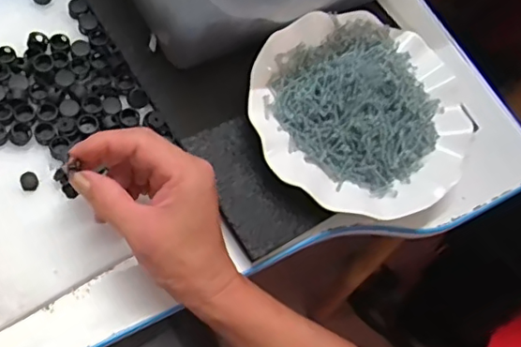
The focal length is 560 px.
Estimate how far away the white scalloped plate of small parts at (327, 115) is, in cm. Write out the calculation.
Endpoints: (249, 121), (472, 121)
Actual span ≈ 18.0 cm
Span in pixels = 472 - 249 = 223 px
Distance from the camera = focal length × actual span / span in pixels = 560 × 18.0 / 223 = 45.2 cm
